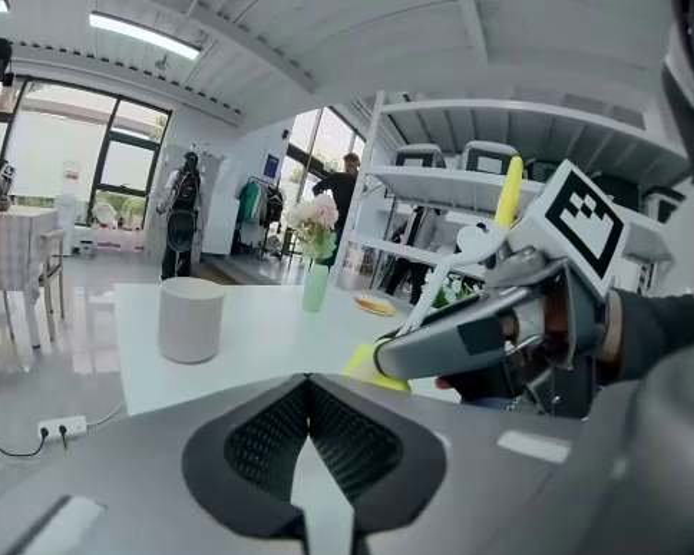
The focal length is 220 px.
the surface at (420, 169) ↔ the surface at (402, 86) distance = 1.47 m.
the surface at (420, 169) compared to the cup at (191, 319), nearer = The cup at (191, 319).
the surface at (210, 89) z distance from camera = 2.27 m.
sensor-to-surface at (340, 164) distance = 5.92 m.
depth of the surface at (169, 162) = 2.24 m.
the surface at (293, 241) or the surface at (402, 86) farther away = The surface at (293, 241).
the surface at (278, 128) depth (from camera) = 3.85 m.
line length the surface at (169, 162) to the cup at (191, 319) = 3.54 m.
